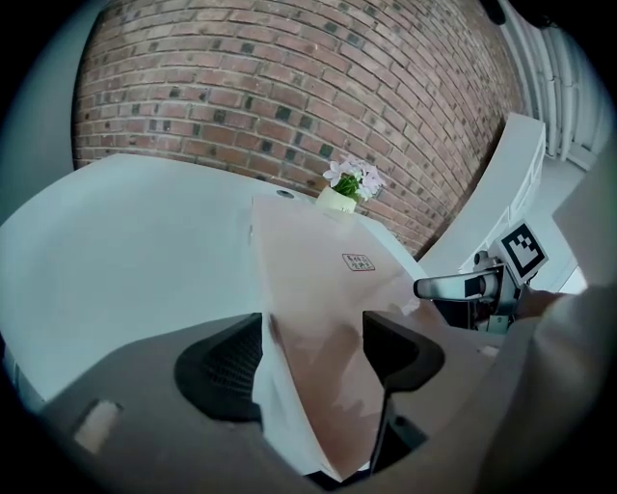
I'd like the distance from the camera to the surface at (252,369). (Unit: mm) 66 millimetres
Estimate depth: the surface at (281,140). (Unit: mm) 409 millimetres
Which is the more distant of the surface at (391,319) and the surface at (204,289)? the surface at (204,289)
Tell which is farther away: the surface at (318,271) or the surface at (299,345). the surface at (318,271)
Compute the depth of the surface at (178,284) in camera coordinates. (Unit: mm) 134 millimetres
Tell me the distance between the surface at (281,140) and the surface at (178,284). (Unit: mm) 472 millimetres
